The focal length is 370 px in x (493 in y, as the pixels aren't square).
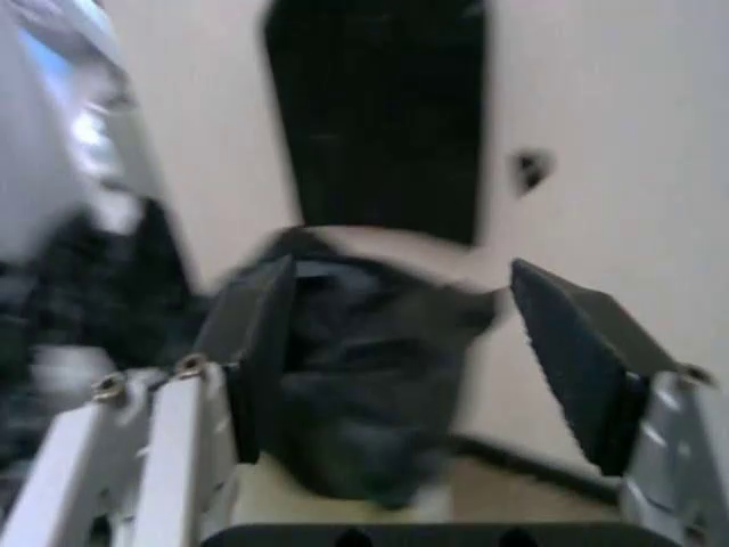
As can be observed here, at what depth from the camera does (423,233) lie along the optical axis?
0.534 meters

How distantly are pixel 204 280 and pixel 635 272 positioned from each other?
2.679ft

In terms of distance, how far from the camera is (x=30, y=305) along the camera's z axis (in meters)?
0.781

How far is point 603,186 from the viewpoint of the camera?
435 millimetres

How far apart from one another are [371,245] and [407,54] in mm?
243

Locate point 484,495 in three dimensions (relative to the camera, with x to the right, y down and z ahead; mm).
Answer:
(253, 330, 738)

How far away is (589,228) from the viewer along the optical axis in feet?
1.514

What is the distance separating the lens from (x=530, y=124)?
1.444 feet

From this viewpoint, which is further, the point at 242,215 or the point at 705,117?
the point at 242,215

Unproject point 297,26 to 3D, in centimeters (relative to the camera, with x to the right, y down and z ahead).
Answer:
(-7.8, -23.9, 47.2)

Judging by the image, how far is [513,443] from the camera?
0.692m

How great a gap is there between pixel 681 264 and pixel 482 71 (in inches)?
11.65

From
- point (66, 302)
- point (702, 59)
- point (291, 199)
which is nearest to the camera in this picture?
point (702, 59)

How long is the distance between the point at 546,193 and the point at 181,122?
2.015 feet

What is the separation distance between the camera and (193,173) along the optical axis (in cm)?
72.0

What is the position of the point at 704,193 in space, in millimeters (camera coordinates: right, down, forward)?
(377, -67, 397)

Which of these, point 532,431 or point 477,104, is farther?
point 532,431

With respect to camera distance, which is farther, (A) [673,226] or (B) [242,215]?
(B) [242,215]

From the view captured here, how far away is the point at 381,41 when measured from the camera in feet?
1.448

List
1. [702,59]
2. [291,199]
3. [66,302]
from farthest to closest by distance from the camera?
1. [66,302]
2. [291,199]
3. [702,59]

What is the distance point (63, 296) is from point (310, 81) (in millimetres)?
718

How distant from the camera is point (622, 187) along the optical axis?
16.82 inches

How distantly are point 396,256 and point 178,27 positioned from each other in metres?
0.450
